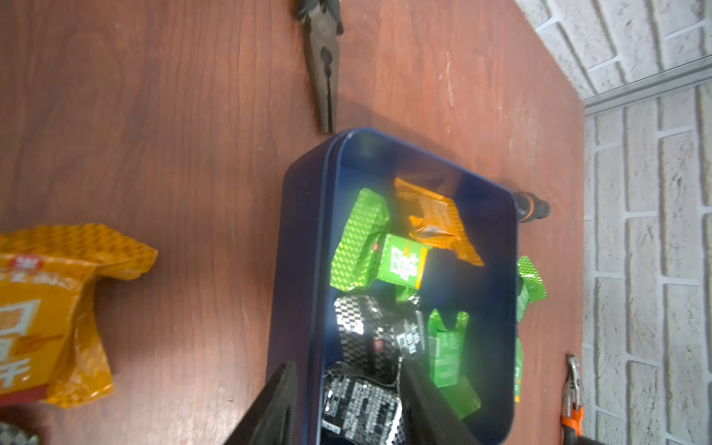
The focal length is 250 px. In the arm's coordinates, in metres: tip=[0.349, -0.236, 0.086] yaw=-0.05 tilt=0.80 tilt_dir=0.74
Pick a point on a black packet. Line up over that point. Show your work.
Black packet: at (366, 335)
Where the gripper would land: (324, 349)
Gap right in the picture ~ 0.051 m
Gap up in the picture ~ -0.013 m (as if seen from straight overhead; perspective puts the point's pixel above the landing spot)
Picture right, in the arm's axes = (cos(yaw), sin(yaw)) = (cos(-0.05), sin(-0.05)) = (0.999, -0.050)
Picture up, in the arm's axes = (-sin(yaw), cos(yaw)) = (0.050, 0.999)
Move = gap right * picture right + gap up * picture up = 0.051 * (0.999, -0.050) + (-0.013) * (0.050, 0.999) = (0.050, -0.016) m
New position = tip + move = (0.349, -0.236) + (0.050, -0.016) = (0.399, -0.252) m
Length of the move = sqrt(0.050**2 + (-0.016)**2) = 0.052 m
Lined up before moving (within 0.02 m)? 0.052 >= 0.02, so no
